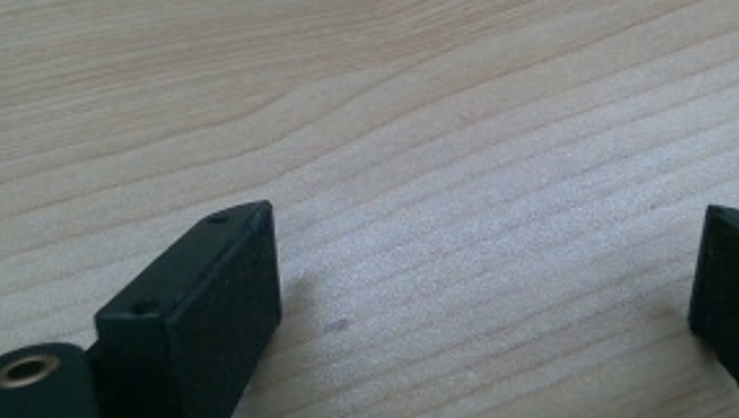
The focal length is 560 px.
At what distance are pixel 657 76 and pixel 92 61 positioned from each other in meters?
0.137

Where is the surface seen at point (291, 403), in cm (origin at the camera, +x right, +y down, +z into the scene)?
(-1.4, 3.5, 10.4)

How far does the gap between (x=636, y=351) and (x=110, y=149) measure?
119 millimetres

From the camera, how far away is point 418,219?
0.118 m

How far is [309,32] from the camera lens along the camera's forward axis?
0.469 feet

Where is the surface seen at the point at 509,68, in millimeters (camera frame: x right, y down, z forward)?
(34, -34, 133)

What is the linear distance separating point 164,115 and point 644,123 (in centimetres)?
11.0

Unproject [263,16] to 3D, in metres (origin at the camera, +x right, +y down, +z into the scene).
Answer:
(-0.027, -0.049, 0.146)

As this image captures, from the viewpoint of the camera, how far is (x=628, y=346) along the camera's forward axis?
103 mm

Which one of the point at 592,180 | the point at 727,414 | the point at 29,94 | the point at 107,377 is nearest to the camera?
the point at 107,377

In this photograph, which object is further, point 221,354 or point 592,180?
point 592,180

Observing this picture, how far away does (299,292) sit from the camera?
11.3cm

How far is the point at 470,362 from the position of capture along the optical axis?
0.104m

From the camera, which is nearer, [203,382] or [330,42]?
[203,382]

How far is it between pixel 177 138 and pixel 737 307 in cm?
11.5

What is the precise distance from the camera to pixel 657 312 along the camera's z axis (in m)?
0.105

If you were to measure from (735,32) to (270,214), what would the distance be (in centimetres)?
12.4

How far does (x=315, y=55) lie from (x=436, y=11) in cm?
3.3

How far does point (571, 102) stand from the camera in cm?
12.7

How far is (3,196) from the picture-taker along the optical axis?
129 millimetres

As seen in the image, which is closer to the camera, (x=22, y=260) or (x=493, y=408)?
(x=493, y=408)

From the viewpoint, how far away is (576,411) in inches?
3.89

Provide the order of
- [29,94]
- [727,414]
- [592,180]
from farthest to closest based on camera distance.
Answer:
[29,94] → [592,180] → [727,414]
